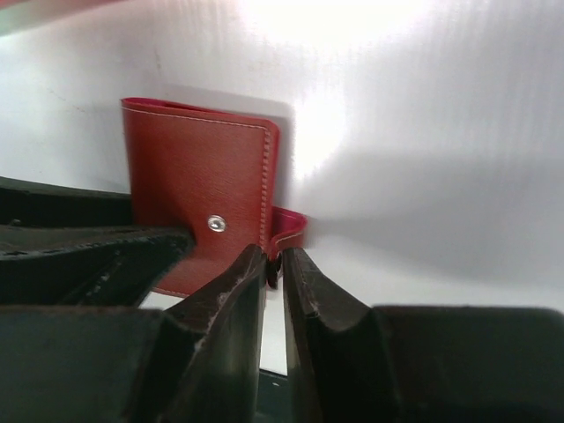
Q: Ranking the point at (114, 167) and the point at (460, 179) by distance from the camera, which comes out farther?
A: The point at (114, 167).
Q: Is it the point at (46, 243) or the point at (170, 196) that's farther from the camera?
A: The point at (170, 196).
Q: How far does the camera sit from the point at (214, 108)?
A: 16.0 cm.
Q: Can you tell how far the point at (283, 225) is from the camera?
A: 16.8 cm.
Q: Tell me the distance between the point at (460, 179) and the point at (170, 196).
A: 13.1 cm.
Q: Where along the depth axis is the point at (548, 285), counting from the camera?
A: 14.0 cm.
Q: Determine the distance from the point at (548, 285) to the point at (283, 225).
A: 11.4 cm.
